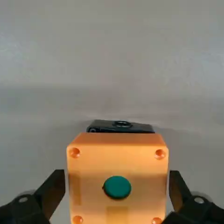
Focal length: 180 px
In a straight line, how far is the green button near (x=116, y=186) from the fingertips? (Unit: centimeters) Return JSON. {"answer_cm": 1.9}
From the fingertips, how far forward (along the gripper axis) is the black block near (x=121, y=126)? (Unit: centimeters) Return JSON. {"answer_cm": 3.8}
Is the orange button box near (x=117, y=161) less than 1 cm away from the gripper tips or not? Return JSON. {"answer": false}
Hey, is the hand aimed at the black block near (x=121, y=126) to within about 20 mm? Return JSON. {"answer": false}
